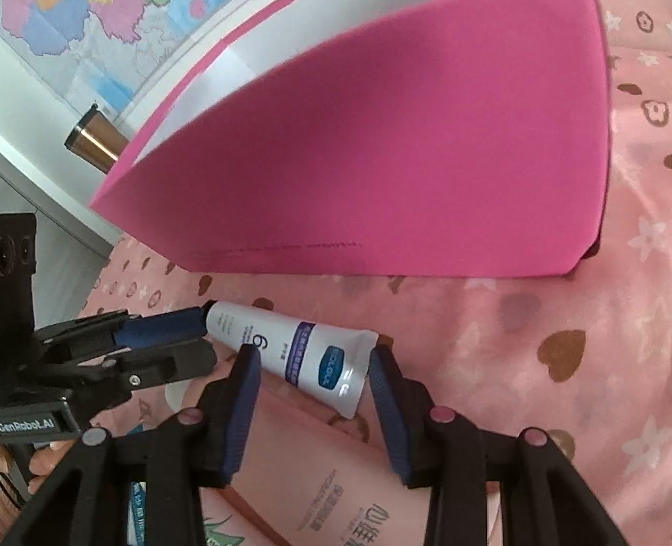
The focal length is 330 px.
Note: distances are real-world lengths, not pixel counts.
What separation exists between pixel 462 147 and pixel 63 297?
156.1 cm

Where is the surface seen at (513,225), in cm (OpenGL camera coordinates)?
(5.6, 1.5, -9.1)

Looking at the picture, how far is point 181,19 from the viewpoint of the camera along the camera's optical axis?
293mm

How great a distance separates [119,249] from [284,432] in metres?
0.469

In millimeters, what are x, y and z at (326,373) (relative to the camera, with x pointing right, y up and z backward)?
(-3, -40, -127)

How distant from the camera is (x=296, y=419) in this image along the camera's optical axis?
0.375ft

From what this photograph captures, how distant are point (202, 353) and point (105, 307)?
0.330m

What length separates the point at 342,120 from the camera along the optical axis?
75 mm

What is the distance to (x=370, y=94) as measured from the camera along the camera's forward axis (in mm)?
65

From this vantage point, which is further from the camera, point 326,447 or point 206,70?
point 206,70

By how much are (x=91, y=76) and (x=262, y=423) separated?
0.680 metres

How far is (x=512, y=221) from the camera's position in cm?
9.0

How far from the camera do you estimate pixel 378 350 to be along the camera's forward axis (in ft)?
0.366

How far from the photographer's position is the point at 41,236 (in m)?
0.960

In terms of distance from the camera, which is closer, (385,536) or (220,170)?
(385,536)

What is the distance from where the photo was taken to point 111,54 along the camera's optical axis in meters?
0.355

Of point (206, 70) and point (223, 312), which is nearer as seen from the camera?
point (223, 312)

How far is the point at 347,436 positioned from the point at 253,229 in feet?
0.327

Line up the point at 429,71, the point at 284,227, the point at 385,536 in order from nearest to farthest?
the point at 429,71
the point at 385,536
the point at 284,227

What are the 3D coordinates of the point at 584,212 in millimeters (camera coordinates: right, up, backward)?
(72, 17, -73)

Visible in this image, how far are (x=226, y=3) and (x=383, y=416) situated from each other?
421 mm

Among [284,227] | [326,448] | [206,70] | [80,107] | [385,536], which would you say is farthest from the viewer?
[80,107]

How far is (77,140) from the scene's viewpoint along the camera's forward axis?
35.9 centimetres
